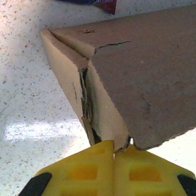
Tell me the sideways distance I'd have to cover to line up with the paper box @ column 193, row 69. My estimate is 4.2 centimeters right.
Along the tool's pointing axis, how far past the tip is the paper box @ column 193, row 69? Still 3.0 centimeters.
